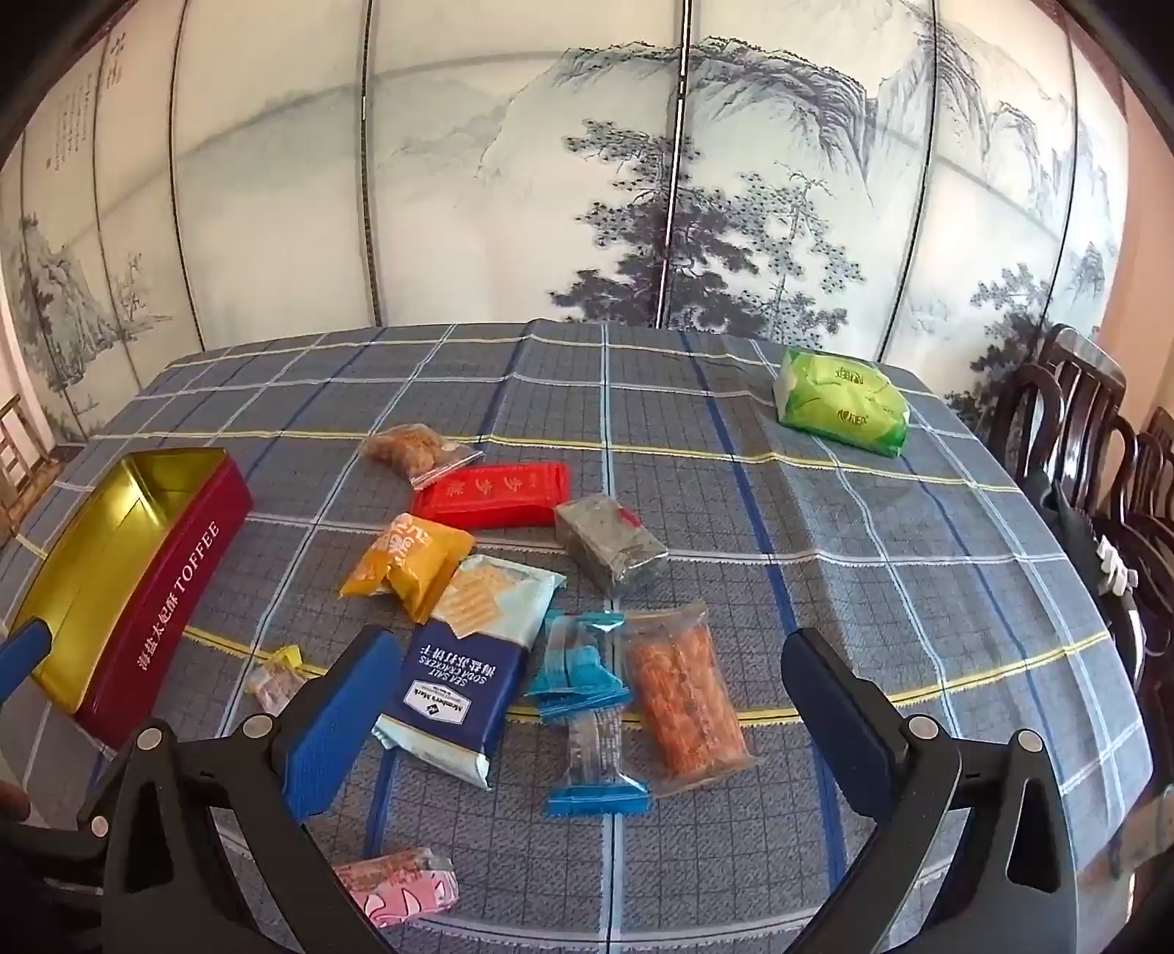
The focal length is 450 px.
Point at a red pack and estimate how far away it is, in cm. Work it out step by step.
Pixel: (507, 494)
Edge pixels: (413, 501), (568, 492)
Span in the image = sqrt((568 - 413)**2 + (501 - 492)**2) = 155 px
Physical span ~ 10.8 cm
Distance = focal length * physical span / span in the image = 450 * 10.8 / 155 = 31.4 cm
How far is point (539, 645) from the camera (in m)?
0.221
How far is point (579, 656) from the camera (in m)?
0.199
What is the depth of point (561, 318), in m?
0.717
